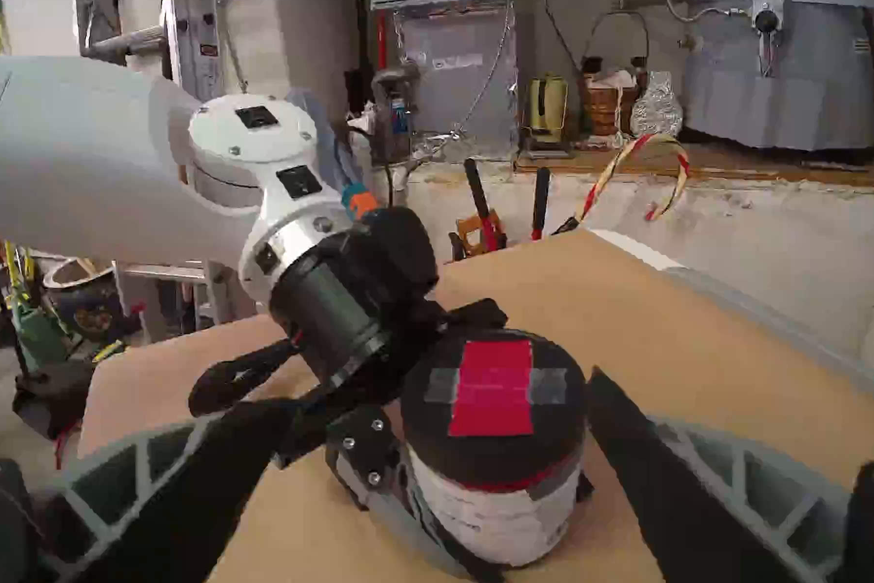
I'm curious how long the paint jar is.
~97 mm
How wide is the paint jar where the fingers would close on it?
~62 mm
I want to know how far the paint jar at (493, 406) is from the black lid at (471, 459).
~22 mm
